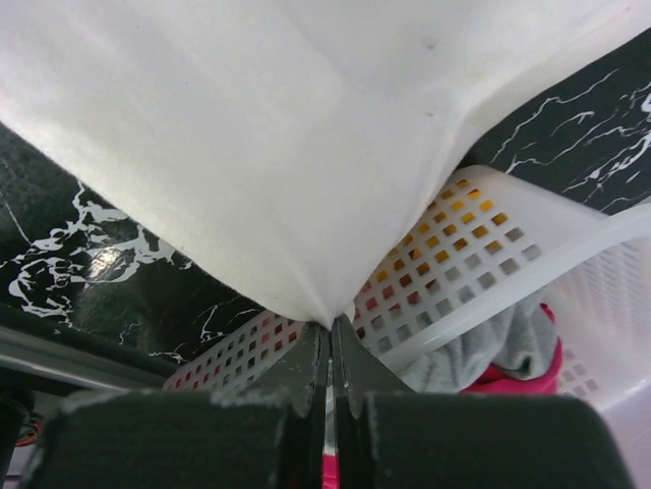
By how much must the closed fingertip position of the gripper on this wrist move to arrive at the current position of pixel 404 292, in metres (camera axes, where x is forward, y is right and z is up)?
(0.040, 0.037, -0.002)

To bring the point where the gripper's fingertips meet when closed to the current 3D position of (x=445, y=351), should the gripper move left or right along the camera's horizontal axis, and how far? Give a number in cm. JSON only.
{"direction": "right", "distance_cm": 4.8}

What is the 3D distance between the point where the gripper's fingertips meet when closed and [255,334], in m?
0.113

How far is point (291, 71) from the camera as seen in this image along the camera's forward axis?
0.543 feet

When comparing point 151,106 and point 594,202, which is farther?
point 594,202

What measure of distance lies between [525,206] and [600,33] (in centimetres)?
10.2

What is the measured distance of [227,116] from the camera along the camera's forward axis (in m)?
0.165

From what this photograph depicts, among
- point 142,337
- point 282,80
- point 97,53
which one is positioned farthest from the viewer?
point 142,337

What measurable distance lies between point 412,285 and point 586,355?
0.237 m

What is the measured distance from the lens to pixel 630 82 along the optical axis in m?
0.230

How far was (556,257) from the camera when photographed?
5.80 inches

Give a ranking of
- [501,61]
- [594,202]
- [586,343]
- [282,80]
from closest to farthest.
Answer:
[282,80] < [501,61] < [594,202] < [586,343]

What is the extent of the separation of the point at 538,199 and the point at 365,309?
0.315ft

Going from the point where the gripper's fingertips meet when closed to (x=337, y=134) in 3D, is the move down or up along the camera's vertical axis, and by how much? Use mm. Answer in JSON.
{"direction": "up", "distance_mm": 72}

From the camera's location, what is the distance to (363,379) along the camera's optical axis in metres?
0.070

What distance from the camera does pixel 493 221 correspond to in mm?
183

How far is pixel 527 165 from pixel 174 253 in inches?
8.81

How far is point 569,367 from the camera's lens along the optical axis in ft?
1.114

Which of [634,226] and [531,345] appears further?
[531,345]

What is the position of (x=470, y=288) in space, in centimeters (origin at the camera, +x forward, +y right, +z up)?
(16.7, 5.9, -1.7)

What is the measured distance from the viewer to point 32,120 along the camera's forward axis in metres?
0.139

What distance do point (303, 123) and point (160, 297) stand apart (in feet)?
0.476

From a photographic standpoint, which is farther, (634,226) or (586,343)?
(586,343)

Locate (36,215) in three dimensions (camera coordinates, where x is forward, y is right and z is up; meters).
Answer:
(0.190, -0.141, 0.016)

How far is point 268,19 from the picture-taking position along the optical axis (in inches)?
5.96

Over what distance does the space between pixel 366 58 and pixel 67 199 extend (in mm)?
154

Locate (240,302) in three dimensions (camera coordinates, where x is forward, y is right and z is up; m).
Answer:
(0.269, -0.060, -0.036)
